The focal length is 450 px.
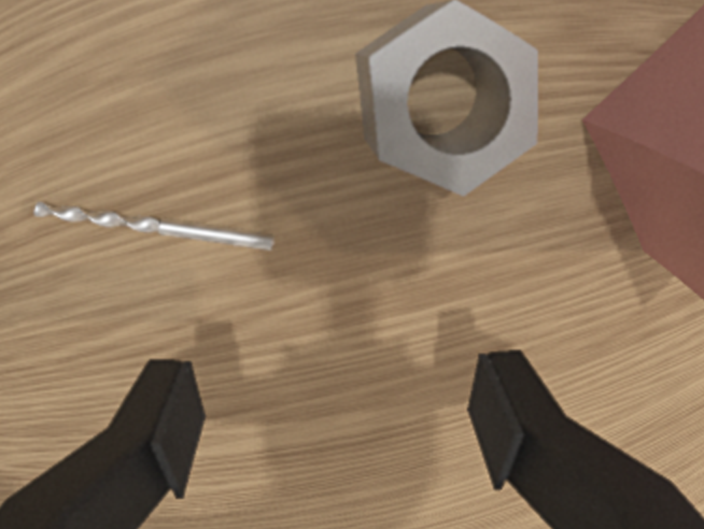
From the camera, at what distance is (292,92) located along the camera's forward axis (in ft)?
0.34

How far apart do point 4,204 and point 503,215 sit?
15.1 cm

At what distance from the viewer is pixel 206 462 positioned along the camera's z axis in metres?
0.17

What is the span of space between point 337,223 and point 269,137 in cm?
3.0

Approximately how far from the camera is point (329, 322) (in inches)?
5.43

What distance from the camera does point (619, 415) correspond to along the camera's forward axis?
0.639ft

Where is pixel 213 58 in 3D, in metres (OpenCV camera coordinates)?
(-0.033, -0.050, 0.096)

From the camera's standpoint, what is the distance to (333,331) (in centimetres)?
14.0

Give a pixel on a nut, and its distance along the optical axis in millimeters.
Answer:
(490, 114), 101 millimeters

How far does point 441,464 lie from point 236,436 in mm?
93

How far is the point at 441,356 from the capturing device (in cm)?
15.2

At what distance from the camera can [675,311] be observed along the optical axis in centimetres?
16.4

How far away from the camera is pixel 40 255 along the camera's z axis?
11.3cm

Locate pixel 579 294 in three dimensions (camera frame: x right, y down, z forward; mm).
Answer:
(83, 11, 148)
